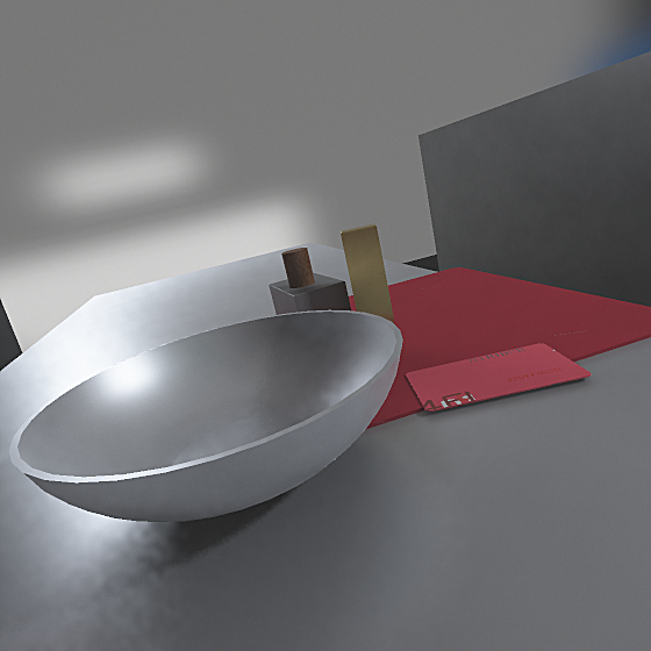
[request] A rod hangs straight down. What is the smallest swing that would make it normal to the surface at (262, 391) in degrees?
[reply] 33
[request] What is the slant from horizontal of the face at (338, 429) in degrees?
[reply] 64
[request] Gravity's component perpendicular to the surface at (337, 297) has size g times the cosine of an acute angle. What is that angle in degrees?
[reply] 90
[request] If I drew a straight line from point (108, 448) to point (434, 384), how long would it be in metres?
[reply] 0.175
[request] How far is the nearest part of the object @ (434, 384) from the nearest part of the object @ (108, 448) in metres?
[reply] 0.030
